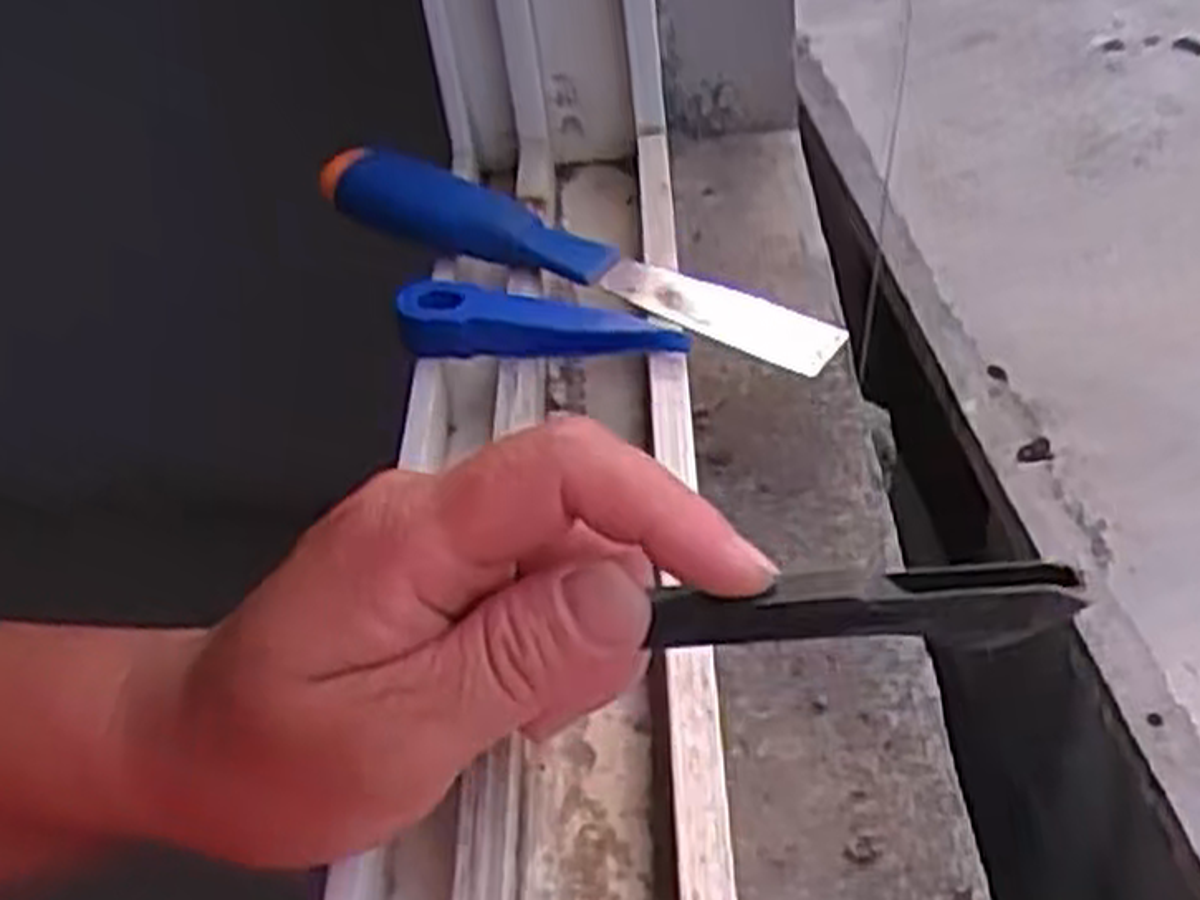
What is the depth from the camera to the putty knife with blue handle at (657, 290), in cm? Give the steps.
Edges: (323, 169), (840, 348)
Physical span across the view ~ 17.8 cm
Span in pixels = sqrt((840 - 323)**2 + (348 - 169)**2) = 547 px
Focal length ~ 1320 px
Depth = focal length * physical span / span in pixels = 1320 * 17.8 / 547 = 43.0 cm
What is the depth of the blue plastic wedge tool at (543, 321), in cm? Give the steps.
Edges: (399, 325), (689, 336)
Physical span across the view ~ 8.3 cm
Span in pixels = sqrt((689 - 399)**2 + (336 - 325)**2) = 290 px
Depth = focal length * physical span / span in pixels = 1320 * 8.3 / 290 = 37.8 cm
